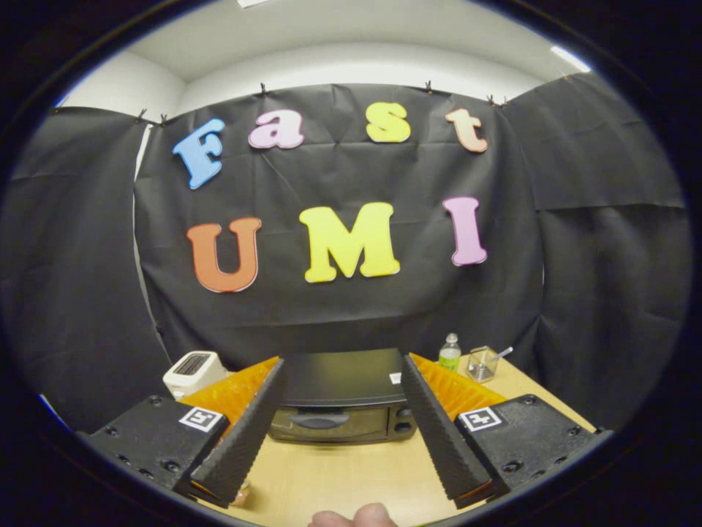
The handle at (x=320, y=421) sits 34 centimeters from the camera.
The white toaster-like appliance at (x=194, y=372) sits 49 centimeters from the camera.
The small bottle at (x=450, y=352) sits 57 centimeters from the camera.
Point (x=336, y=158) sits 89 centimeters from the camera.
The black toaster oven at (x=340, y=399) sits 38 centimeters from the camera.
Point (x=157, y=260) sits 78 centimeters from the camera.
